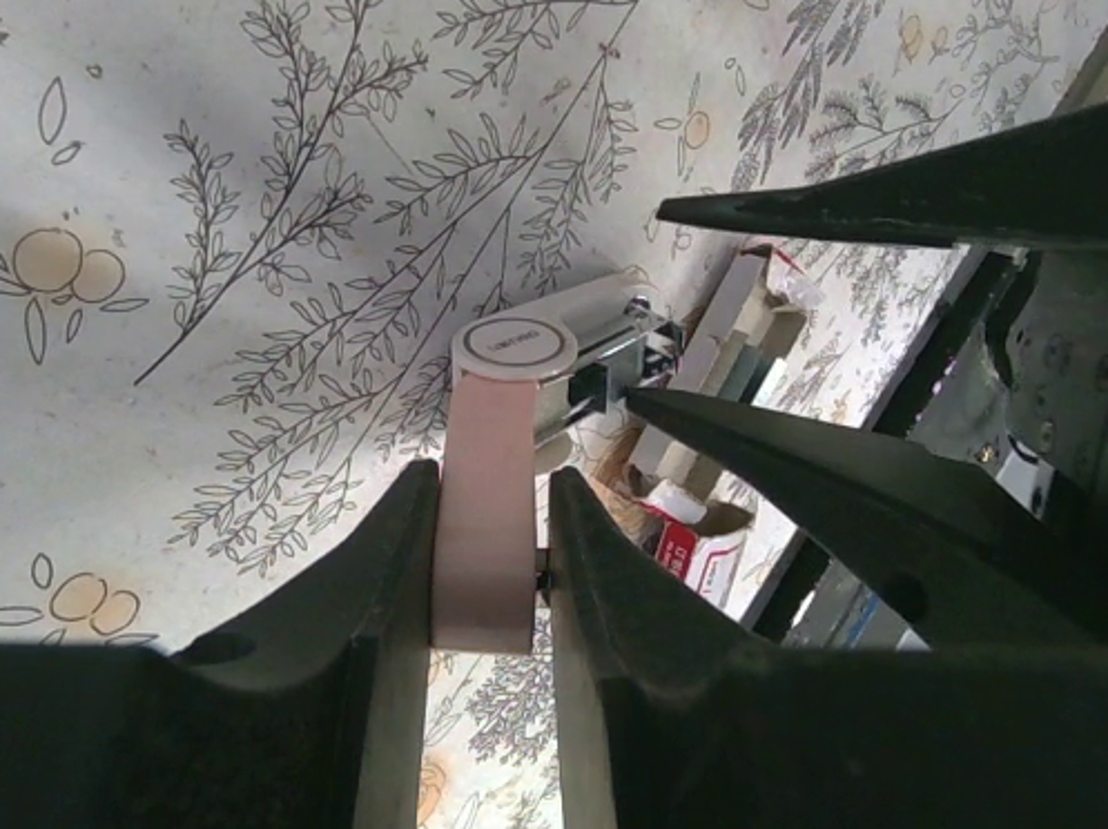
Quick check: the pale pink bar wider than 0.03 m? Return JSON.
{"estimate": false}
